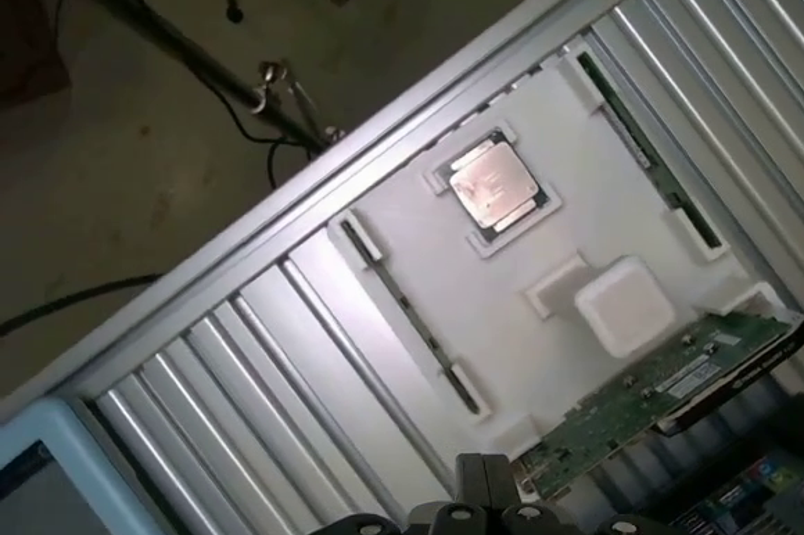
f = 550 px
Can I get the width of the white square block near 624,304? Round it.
3 centimetres
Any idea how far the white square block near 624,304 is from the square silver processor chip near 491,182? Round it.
15 centimetres
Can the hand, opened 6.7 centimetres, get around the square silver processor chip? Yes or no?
Yes
